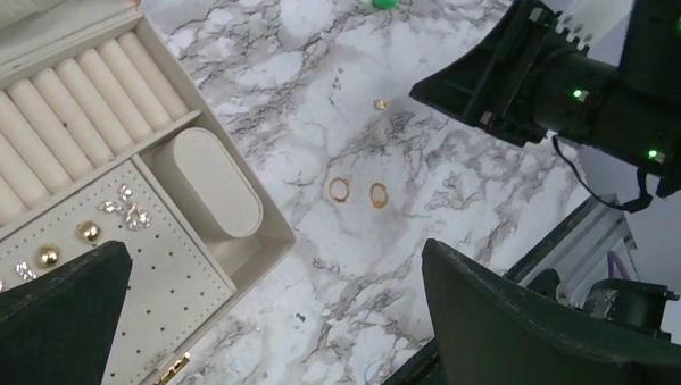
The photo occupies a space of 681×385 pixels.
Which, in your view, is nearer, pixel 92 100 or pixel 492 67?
pixel 92 100

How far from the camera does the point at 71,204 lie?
23.8 centimetres

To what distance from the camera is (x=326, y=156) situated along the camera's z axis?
1.453 ft

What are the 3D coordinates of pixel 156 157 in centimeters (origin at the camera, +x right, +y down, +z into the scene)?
(-10.6, -2.0, 27.5)

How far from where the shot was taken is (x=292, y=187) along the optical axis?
414 mm

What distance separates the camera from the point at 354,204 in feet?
1.487

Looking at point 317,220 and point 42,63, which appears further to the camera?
point 317,220

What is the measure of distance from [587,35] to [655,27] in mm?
109

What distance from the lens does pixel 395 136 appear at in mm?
501

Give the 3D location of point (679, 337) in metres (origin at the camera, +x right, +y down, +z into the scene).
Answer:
(0.277, 0.119, 0.426)

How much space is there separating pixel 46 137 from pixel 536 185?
57.0cm

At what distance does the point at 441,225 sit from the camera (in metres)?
0.523

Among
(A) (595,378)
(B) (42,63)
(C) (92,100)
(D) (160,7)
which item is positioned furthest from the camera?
(D) (160,7)

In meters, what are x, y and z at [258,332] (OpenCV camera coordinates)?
(-0.063, 0.107, 0.372)

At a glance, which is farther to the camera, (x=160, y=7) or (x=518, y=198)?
(x=518, y=198)

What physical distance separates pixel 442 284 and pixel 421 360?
373 millimetres

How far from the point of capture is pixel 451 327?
125 mm

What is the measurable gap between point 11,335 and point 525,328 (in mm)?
90

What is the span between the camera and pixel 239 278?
0.960 ft

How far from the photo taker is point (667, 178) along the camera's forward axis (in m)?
0.321

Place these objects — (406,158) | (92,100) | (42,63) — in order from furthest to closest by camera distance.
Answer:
(406,158) → (92,100) → (42,63)

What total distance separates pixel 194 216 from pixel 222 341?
0.392ft

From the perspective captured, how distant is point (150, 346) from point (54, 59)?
158mm
